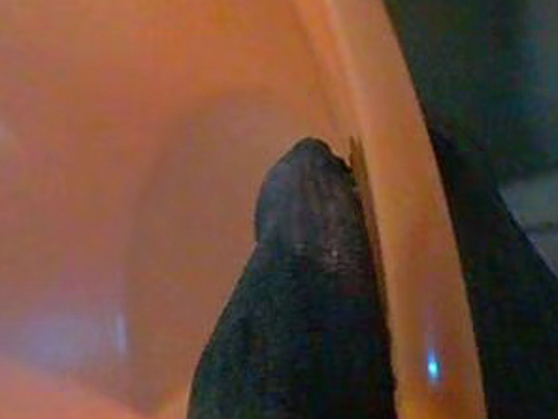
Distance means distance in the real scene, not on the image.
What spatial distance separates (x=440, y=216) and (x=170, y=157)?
4.64 inches

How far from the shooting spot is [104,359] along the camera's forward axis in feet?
0.665

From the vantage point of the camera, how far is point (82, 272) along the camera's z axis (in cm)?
20.3

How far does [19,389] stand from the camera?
207 millimetres

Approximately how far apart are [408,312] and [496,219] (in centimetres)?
1.4

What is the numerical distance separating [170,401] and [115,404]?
0.019 meters

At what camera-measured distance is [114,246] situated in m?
0.197

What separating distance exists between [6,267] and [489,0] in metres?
0.344

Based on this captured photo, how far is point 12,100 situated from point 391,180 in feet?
0.491

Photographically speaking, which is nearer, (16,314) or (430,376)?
(430,376)

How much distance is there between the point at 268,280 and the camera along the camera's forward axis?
2.66 inches

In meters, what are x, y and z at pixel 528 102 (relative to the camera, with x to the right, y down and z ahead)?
(0.143, -0.060, 0.425)

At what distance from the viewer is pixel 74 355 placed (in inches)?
8.09

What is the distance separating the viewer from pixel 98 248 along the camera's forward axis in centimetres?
19.9

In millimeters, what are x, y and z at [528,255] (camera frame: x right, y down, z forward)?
(22, 4, 68)

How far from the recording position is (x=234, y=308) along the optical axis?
69 millimetres

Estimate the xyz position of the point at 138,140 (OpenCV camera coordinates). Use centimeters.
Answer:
(-3.3, -1.6, 17.9)

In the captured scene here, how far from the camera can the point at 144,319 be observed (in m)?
0.194

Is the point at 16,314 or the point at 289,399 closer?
the point at 289,399
